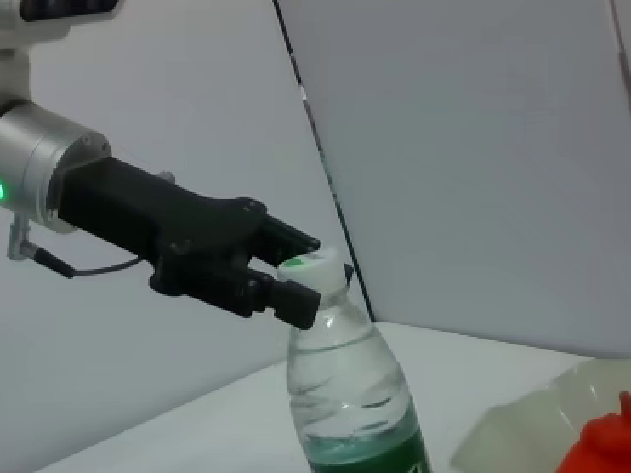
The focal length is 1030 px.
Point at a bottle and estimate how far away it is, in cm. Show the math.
Position in the image: (375, 456)
Edge pixels: (301, 445), (415, 410)
Size in pixels = sqrt((415 - 301)**2 + (445 - 410)**2) = 119 px
Physical size ~ 6.1 cm
Depth = focal length * physical size / size in pixels = 1030 * 6.1 / 119 = 52.8 cm
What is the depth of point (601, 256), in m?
0.706
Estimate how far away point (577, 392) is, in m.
0.574
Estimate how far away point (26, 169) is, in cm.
50.0
